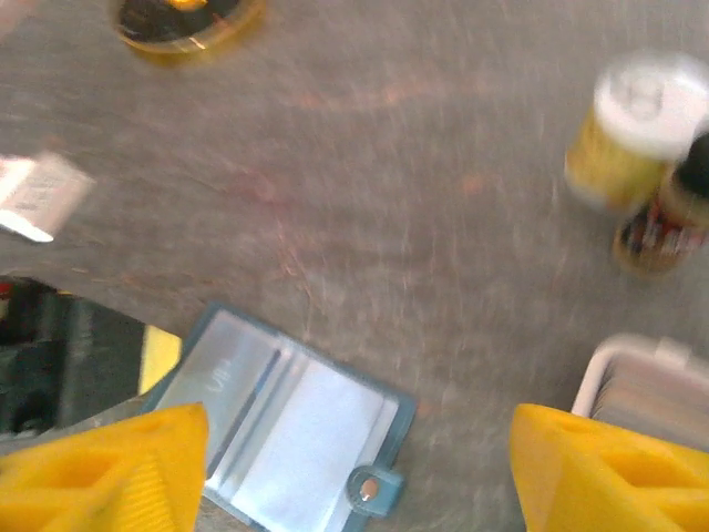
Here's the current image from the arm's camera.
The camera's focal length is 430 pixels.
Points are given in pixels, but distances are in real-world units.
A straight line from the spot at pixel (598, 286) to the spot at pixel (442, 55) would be 24.2 cm long.
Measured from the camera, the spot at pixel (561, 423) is 8.0 cm away.
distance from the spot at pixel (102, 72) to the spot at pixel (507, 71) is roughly 39.1 cm
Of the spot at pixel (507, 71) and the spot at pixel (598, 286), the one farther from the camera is the spot at pixel (507, 71).
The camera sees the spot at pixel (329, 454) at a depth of 25.1 cm.
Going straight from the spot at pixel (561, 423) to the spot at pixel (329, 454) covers 19.7 cm.
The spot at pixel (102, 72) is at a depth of 42.9 cm.
